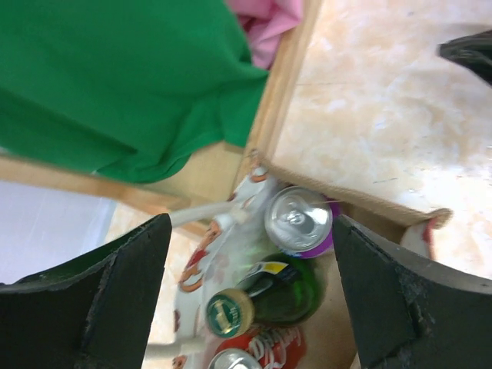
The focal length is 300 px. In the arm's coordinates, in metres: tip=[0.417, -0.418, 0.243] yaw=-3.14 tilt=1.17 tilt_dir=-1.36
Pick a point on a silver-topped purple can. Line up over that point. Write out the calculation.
Silver-topped purple can: at (299, 221)
Going straight down, the gripper lands at: (311, 237)
Error right in the image ~ -0.009 m
Error up in the image ~ 0.013 m
Image right, in the arm's axes = (cos(yaw), sin(yaw)) = (cos(-3.14), sin(-3.14)) = (-1.000, -0.002)
Image up, in the arm's axes = (-sin(yaw), cos(yaw)) = (0.002, -1.000)
Move = error right * image right + error up * image up = -0.009 * (-1.000, -0.002) + 0.013 * (0.002, -1.000) = (0.009, -0.013) m
Goal = tip + move = (0.417, -0.418) + (0.009, -0.013) = (0.426, -0.431) m
Length of the move = sqrt(0.009**2 + (-0.013)**2) = 0.016 m
Lined up before moving (within 0.02 m)? 0.016 < 0.02, so yes
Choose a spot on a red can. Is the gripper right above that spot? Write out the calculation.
Red can: at (257, 350)
Going straight down, the gripper lands at: (311, 237)
Error right in the image ~ -0.051 m
Error up in the image ~ -0.090 m
Image right, in the arm's axes = (cos(yaw), sin(yaw)) = (cos(-3.14), sin(-3.14)) = (-1.000, -0.002)
Image up, in the arm's axes = (-sin(yaw), cos(yaw)) = (0.002, -1.000)
Move = error right * image right + error up * image up = -0.051 * (-1.000, -0.002) + (-0.090) * (0.002, -1.000) = (0.051, 0.090) m
Goal = tip + move = (0.417, -0.418) + (0.051, 0.090) = (0.468, -0.328) m
Length of the move = sqrt(0.051**2 + 0.090**2) = 0.103 m
Lined up (within 0.02 m)? 0.103 >= 0.02, so no
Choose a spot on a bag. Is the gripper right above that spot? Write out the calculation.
Bag: at (219, 242)
Going straight down, the gripper lands at: (311, 237)
Error right in the image ~ -0.070 m
Error up in the image ~ -0.004 m
Image right, in the arm's axes = (cos(yaw), sin(yaw)) = (cos(-3.14), sin(-3.14)) = (-1.000, -0.002)
Image up, in the arm's axes = (-sin(yaw), cos(yaw)) = (0.002, -1.000)
Move = error right * image right + error up * image up = -0.070 * (-1.000, -0.002) + (-0.004) * (0.002, -1.000) = (0.070, 0.004) m
Goal = tip + move = (0.417, -0.418) + (0.070, 0.004) = (0.487, -0.414) m
Length of the move = sqrt(0.070**2 + 0.004**2) = 0.070 m
Lined up (within 0.02 m)? 0.070 >= 0.02, so no
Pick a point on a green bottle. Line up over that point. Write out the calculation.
Green bottle: at (269, 302)
Going straight down, the gripper lands at: (311, 237)
Error right in the image ~ -0.030 m
Error up in the image ~ -0.049 m
Image right, in the arm's axes = (cos(yaw), sin(yaw)) = (cos(-3.14), sin(-3.14)) = (-1.000, -0.002)
Image up, in the arm's axes = (-sin(yaw), cos(yaw)) = (0.002, -1.000)
Move = error right * image right + error up * image up = -0.030 * (-1.000, -0.002) + (-0.049) * (0.002, -1.000) = (0.030, 0.049) m
Goal = tip + move = (0.417, -0.418) + (0.030, 0.049) = (0.447, -0.369) m
Length of the move = sqrt(0.030**2 + 0.049**2) = 0.057 m
Lined up before moving (within 0.02 m)? 0.057 >= 0.02, so no
